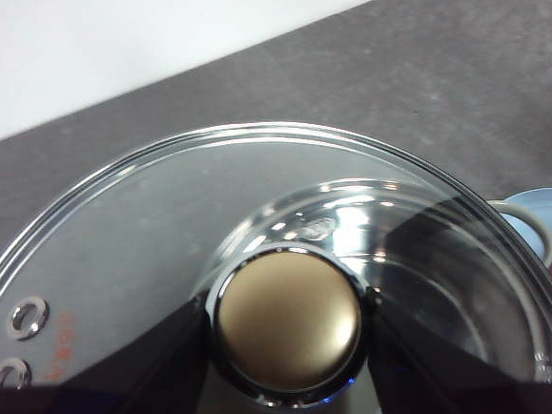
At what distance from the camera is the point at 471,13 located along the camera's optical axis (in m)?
0.73

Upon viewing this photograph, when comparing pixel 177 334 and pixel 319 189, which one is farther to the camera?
pixel 319 189

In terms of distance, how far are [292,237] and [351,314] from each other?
2.83 inches

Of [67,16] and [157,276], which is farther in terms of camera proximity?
[67,16]

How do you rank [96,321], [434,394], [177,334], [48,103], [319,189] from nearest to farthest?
[434,394], [177,334], [96,321], [319,189], [48,103]

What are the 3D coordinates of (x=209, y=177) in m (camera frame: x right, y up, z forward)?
(-0.028, 0.012, 0.184)

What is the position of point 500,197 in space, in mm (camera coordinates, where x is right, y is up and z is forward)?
(255, 10, 489)

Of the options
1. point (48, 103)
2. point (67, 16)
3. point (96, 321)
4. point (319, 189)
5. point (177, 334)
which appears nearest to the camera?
point (177, 334)

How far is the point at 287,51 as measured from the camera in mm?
729

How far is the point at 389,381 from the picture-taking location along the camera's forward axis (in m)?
0.10

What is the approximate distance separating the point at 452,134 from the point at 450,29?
9.85 inches

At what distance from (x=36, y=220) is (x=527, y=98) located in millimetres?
616

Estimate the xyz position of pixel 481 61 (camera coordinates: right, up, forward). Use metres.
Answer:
(0.307, 0.217, 0.644)

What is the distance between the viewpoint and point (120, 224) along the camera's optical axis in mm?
175

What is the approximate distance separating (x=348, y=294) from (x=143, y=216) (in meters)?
0.10

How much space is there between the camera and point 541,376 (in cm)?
14.9

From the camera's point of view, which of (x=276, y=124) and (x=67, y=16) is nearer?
(x=276, y=124)

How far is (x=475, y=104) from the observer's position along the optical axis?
1.935ft

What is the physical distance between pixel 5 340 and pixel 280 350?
0.11 meters

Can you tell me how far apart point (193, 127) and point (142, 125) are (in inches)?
3.19

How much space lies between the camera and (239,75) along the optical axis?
70.2 cm

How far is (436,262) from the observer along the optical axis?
0.549 ft

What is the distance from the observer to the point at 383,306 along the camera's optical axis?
11.4 centimetres
